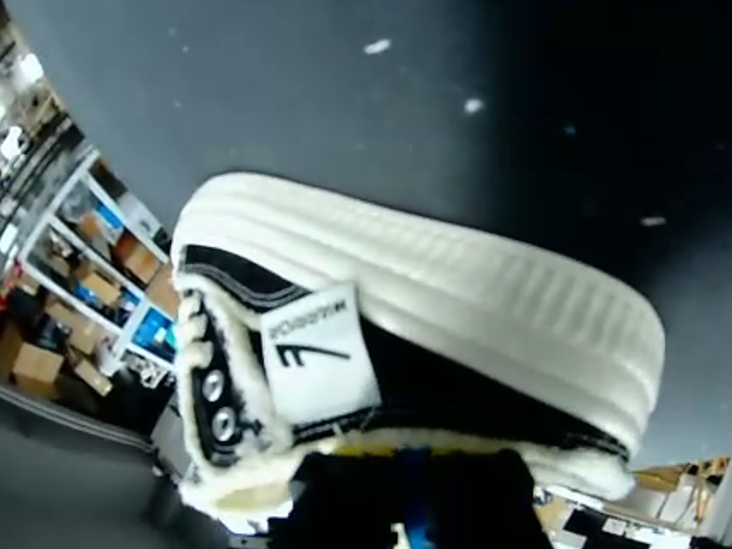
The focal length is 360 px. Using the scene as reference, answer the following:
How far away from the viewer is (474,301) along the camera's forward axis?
0.09 meters

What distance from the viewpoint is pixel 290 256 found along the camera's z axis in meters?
0.12

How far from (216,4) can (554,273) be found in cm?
11.4

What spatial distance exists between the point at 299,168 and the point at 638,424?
5.27 inches

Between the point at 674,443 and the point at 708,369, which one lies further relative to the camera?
the point at 674,443

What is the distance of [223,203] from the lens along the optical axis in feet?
0.50

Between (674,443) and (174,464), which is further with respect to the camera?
(174,464)

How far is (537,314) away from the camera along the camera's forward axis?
7.9 cm

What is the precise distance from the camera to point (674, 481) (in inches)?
64.89

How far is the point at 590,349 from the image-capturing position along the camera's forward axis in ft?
0.23

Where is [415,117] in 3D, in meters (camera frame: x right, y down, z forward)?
(0.010, -0.034, 0.073)

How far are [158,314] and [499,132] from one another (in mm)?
3440

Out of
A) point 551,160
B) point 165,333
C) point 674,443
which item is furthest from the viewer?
point 165,333

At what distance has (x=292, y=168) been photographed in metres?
0.12

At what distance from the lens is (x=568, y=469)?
0.220ft

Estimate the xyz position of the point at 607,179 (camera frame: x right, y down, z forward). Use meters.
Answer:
(0.046, -0.019, 0.056)

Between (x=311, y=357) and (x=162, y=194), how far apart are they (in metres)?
0.29
